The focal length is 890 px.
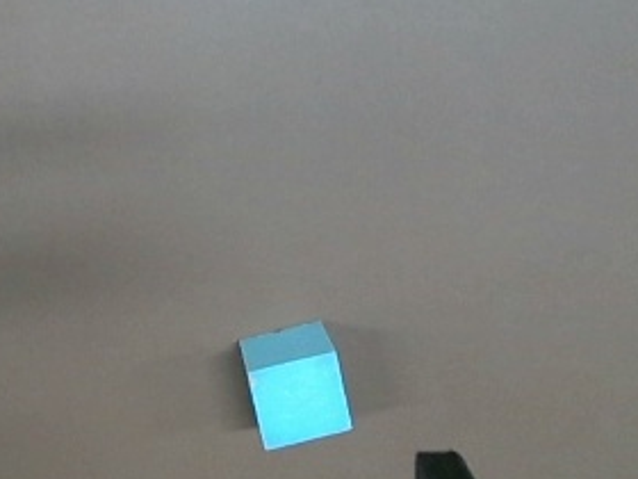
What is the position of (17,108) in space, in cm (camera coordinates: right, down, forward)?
(-20.7, -8.9, 58.2)

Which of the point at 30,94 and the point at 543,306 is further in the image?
the point at 543,306

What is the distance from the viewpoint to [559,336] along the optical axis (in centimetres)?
69.4

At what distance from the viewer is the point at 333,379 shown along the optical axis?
615 millimetres

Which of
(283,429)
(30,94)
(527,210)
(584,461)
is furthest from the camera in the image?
(584,461)

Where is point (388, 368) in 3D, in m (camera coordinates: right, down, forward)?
(0.050, 0.094, 0.679)

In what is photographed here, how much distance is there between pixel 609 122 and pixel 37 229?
16.35 inches

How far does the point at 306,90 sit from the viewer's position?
2.005 ft

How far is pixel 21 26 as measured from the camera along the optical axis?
1.861 feet

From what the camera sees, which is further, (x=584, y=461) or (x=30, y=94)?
(x=584, y=461)

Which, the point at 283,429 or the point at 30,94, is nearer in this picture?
the point at 30,94

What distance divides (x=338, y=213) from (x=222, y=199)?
84 mm

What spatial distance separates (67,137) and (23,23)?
0.083 metres

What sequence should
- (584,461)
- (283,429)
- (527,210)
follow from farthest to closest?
1. (584,461)
2. (527,210)
3. (283,429)

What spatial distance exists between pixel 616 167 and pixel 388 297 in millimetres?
190

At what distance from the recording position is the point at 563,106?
644 mm

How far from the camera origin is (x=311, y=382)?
614mm

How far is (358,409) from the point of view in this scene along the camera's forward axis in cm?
68.5

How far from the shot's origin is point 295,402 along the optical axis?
0.616 m

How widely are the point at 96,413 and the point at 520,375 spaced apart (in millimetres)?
318

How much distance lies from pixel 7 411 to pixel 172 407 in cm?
12.0

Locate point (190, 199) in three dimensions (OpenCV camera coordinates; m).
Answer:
(-0.091, -0.028, 0.619)

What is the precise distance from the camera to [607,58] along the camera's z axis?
2.097ft
